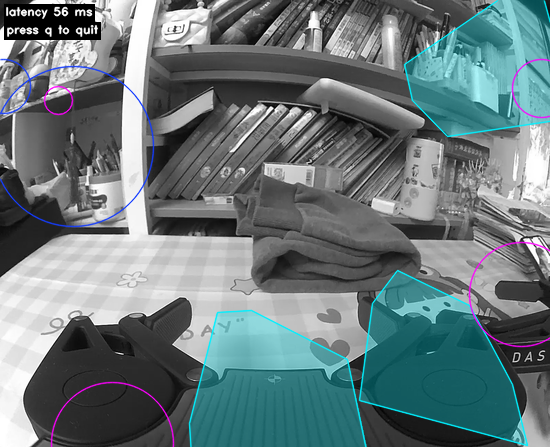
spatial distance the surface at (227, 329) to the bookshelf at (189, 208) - 0.275 m
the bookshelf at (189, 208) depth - 0.428 m
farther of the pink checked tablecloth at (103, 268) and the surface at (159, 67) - the surface at (159, 67)
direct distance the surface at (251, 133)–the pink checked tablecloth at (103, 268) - 0.341 m
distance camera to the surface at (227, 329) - 0.212 m
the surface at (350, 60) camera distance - 0.355 m
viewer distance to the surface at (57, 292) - 0.217 m
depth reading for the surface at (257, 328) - 0.216 m
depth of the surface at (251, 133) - 0.449 m
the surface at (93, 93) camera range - 0.401 m
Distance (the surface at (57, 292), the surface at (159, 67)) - 0.404 m
